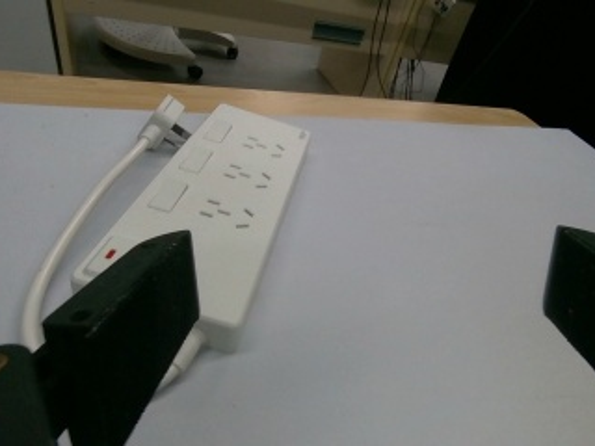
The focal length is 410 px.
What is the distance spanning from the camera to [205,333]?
0.209 meters

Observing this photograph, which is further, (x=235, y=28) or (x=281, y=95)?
(x=235, y=28)

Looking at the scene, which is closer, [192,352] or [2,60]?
[192,352]

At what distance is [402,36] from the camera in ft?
5.292

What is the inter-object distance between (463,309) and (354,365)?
0.103 meters

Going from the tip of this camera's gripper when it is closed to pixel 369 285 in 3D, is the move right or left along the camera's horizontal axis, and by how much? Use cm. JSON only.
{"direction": "right", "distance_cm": 3.2}

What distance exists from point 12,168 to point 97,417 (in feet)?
0.909

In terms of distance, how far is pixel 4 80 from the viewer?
1.280ft

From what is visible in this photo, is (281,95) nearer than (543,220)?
No

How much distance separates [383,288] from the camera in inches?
10.97

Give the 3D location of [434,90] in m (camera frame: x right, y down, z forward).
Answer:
(0.681, -0.661, 1.953)

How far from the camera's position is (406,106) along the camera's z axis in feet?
1.928

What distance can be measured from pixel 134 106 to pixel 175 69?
5.325 ft

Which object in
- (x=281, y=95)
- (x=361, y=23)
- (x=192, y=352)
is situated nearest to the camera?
(x=192, y=352)

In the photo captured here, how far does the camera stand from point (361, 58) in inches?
71.99

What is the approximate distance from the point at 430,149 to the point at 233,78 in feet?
5.498

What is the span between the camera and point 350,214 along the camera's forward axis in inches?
13.05

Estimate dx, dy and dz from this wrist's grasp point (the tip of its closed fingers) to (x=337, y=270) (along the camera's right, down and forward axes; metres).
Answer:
(0.010, 0.026, 0.170)

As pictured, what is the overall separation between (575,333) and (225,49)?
2.323m

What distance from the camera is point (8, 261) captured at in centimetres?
23.1

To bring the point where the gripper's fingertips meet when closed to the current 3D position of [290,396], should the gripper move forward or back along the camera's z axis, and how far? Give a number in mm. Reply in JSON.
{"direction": "forward", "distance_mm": 97}

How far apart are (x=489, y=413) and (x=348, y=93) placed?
1.910 metres

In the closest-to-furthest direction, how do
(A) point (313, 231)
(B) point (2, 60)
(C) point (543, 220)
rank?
(A) point (313, 231), (C) point (543, 220), (B) point (2, 60)

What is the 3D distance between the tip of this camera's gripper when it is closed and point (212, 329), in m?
0.121

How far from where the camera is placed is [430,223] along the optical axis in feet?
1.141

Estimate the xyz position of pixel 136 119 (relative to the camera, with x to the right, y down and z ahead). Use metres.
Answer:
(-0.137, -0.088, 0.357)

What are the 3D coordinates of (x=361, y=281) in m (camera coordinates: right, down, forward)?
(0.045, 0.041, 0.279)
